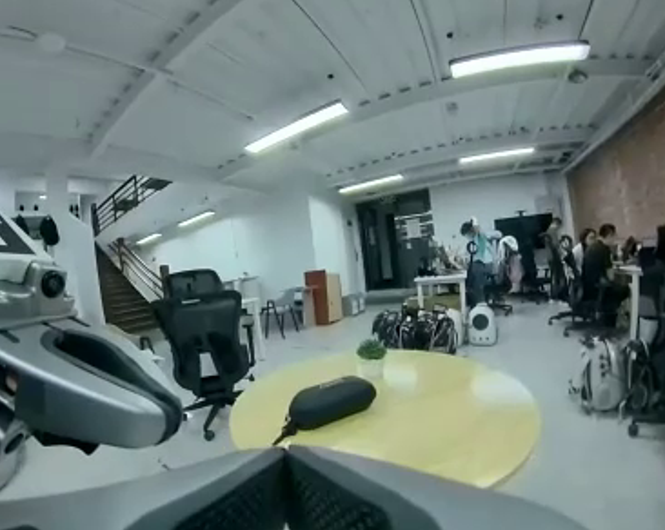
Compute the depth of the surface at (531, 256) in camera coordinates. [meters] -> Maybe 4.93 meters.
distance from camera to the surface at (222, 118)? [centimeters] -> I'd say 285 centimeters.
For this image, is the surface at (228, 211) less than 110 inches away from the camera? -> no
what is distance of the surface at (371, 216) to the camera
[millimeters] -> 5786 millimeters.
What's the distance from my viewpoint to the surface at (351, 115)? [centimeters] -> Around 314 centimeters.
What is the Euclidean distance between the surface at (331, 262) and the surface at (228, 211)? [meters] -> Approximately 2.30 meters.
